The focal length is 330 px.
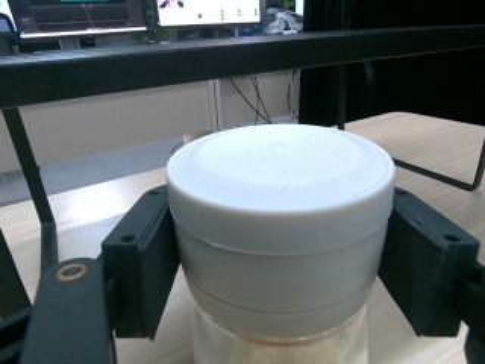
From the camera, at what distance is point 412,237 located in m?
0.076

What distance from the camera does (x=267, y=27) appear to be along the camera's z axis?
5.782 feet

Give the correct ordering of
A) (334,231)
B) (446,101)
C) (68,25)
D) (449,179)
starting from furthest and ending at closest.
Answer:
(68,25)
(446,101)
(449,179)
(334,231)

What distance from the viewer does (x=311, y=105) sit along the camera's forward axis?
1.445 meters

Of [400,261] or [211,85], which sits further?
[211,85]

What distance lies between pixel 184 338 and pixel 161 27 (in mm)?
1640

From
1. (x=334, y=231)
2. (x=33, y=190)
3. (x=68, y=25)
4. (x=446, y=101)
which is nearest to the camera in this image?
(x=334, y=231)

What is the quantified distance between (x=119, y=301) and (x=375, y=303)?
18.9 centimetres

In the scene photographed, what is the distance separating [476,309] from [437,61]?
1.197 meters

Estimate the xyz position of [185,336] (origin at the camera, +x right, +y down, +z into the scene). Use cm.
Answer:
(-3.4, 9.3, 19.9)

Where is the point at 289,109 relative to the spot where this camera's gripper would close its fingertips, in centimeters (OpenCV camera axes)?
(22.9, -37.1, 154.5)

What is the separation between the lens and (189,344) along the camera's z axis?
0.635 feet

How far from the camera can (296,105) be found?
1.664m

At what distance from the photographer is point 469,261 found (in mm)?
68

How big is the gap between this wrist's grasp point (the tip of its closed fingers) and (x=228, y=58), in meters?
0.084

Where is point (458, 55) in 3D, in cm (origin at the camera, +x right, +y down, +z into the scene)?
(65.1, -38.2, 97.3)

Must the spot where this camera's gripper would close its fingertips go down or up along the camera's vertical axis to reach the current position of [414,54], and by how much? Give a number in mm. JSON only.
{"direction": "up", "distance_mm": 96}

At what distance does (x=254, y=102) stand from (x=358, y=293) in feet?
5.019

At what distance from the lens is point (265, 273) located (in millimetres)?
68

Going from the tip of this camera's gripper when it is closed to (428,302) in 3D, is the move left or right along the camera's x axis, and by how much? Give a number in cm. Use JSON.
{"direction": "right", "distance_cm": 3.0}

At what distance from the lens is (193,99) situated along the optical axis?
4.624 ft

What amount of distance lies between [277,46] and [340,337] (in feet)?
0.463

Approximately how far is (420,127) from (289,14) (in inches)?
52.83

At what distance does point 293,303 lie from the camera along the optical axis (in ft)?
0.232

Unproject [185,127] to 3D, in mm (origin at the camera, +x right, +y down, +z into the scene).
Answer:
(-248, -235, 1444)

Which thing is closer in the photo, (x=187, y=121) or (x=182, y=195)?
(x=182, y=195)
